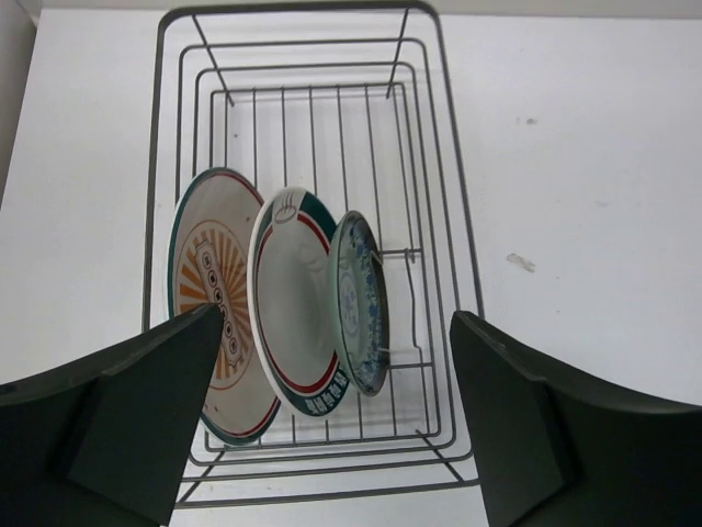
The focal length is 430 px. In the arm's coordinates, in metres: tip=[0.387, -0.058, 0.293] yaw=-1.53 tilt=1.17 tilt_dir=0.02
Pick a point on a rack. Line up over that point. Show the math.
Rack: pixel (335, 109)
Spot straight below the gripper: (332, 362)
Gap right in the image ≈ -0.004 m
Gap up in the image ≈ 0.279 m
Image right, in the arm's axes = (cos(yaw), sin(yaw)) = (cos(-1.53), sin(-1.53)) = (0.041, -0.999)
Image up, in the arm's axes = (-sin(yaw), cos(yaw)) = (0.999, 0.041)
Move = gap right · image right + gap up · image up = -0.004 · (0.041, -0.999) + 0.279 · (0.999, 0.041) = (0.279, 0.015) m
Goal = tip + move = (0.387, -0.058) + (0.279, 0.015) = (0.666, -0.043) m
Distance to move = √(0.279² + 0.015²) = 0.279 m
Lined up before the move (within 0.02 m)? 0.279 ≥ 0.02, so no
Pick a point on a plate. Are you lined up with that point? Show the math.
Plate: pixel (217, 209)
Spot straight below the gripper: (332, 362)
Gap right in the image ≈ -0.087 m
Gap up in the image ≈ 0.103 m
Image right, in the arm's axes = (cos(yaw), sin(yaw)) = (cos(-1.53), sin(-1.53)) = (0.041, -0.999)
Image up, in the arm's axes = (-sin(yaw), cos(yaw)) = (0.999, 0.041)
Move = gap right · image right + gap up · image up = -0.087 · (0.041, -0.999) + 0.103 · (0.999, 0.041) = (0.099, 0.091) m
Goal = tip + move = (0.387, -0.058) + (0.099, 0.091) = (0.486, 0.033) m
Distance to move = √(0.099² + 0.091²) = 0.134 m
Lined up (within 0.02 m)? 0.134 ≥ 0.02, so no
